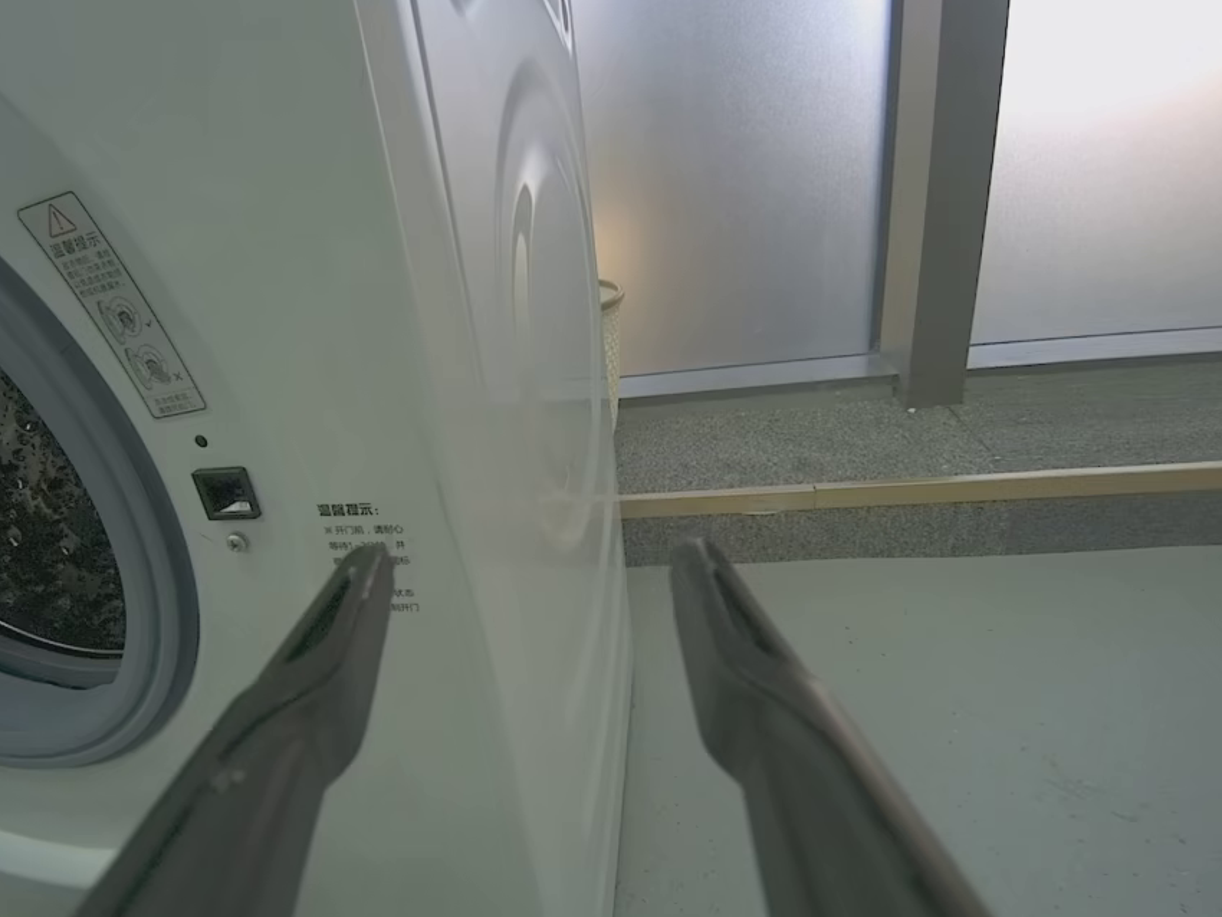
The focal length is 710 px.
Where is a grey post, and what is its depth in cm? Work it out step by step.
Pixel: (932, 163)
Opposite edges: (889, 175), (991, 180)
Span in the image = sqrt((991 - 889)**2 + (180 - 175)**2) = 102 px
Real span ~ 14.2 cm
Depth = focal length * real span / span in the image = 710 * 14.2 / 102 = 98.8 cm
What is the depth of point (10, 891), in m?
0.434
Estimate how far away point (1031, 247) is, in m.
1.055
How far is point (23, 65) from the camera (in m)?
0.200
